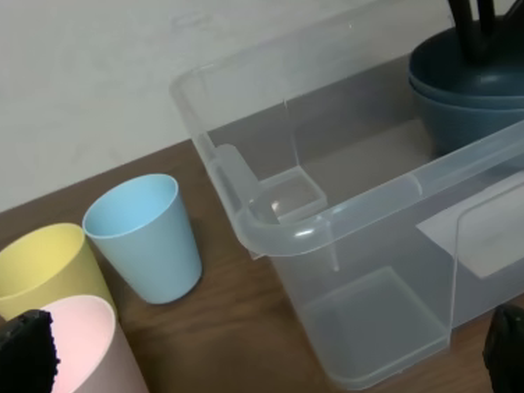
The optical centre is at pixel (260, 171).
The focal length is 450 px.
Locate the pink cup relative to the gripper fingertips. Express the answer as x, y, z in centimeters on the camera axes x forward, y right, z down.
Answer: (12.3, -7.7, 7.4)
